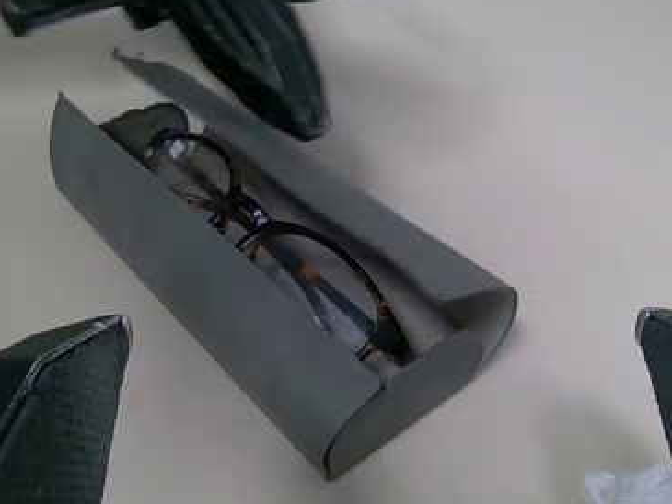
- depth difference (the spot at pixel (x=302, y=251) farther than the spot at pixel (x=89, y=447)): 14.3 centimetres
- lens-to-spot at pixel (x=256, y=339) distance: 19.4 centimetres
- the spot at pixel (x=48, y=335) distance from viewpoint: 8.5 centimetres
